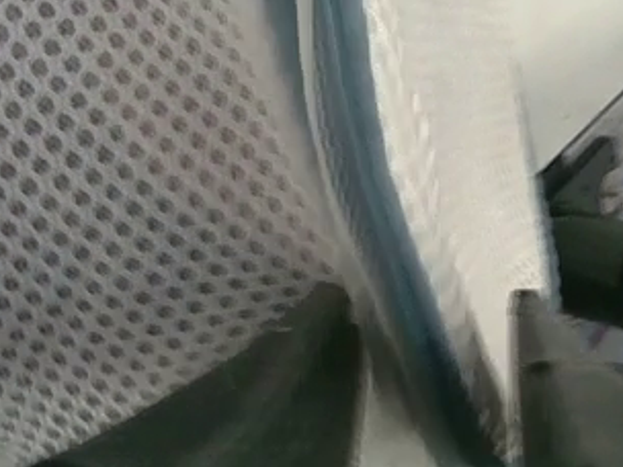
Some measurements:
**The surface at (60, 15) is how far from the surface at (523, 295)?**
roughly 8.8cm

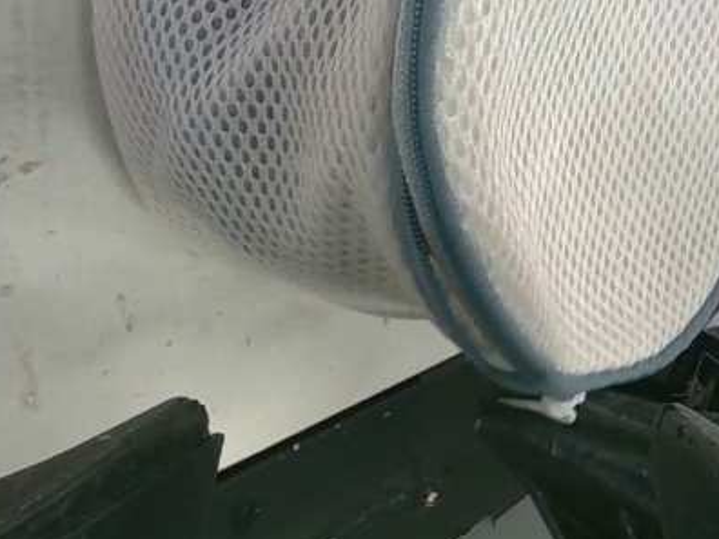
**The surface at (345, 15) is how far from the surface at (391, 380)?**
roughly 24.1cm

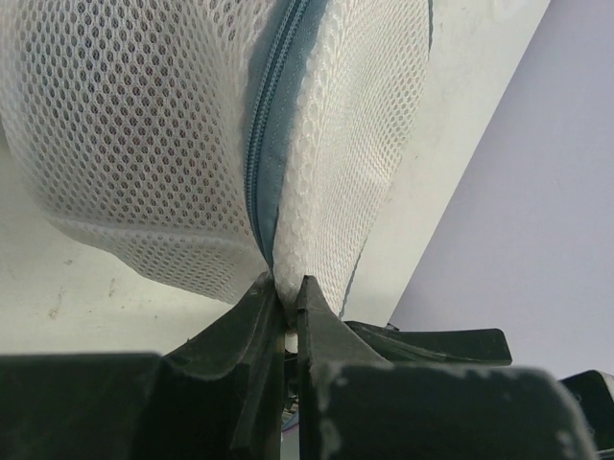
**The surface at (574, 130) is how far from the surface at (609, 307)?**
roughly 29.9cm

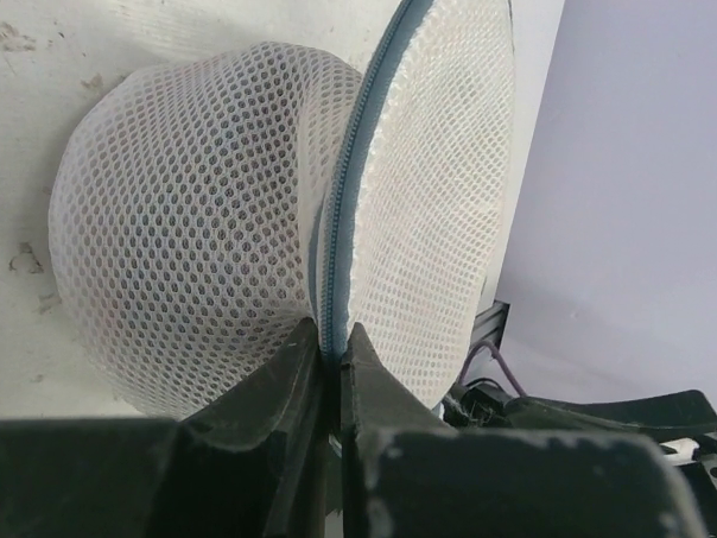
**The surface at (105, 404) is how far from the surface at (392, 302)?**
roughly 16.0cm

